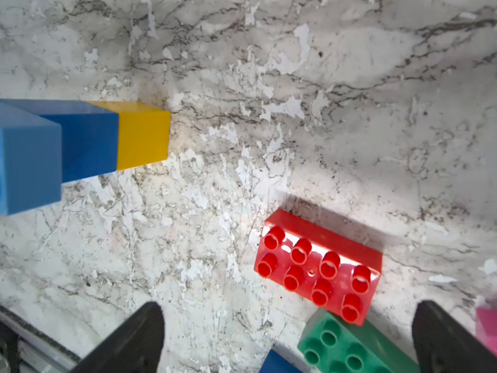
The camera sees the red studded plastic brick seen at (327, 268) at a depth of 5.5 inches.
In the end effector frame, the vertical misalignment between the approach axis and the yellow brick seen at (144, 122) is 1.3 inches up.
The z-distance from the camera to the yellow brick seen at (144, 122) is 6.6 inches.
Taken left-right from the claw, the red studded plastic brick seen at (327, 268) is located 0.9 inches to the right.
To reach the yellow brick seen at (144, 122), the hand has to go left.
